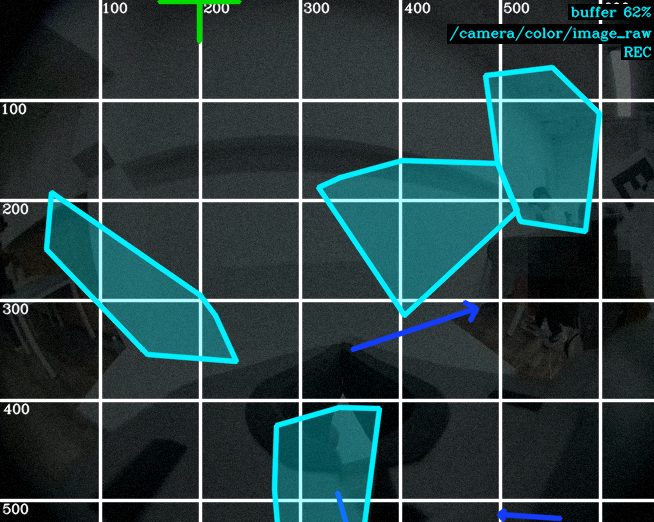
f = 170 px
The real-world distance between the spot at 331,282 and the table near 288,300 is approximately 24.7 cm.
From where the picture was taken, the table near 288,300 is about 67.1 cm away.
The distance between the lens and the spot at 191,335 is 43.2 cm.
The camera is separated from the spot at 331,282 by 83.0 cm.
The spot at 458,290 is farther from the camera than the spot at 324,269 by 51.5 cm.
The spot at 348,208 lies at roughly 108.1 cm from the camera.
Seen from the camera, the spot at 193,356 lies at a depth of 35.7 cm.
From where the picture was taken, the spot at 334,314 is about 57.0 cm away.
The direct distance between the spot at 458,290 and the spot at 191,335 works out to 217.7 cm.
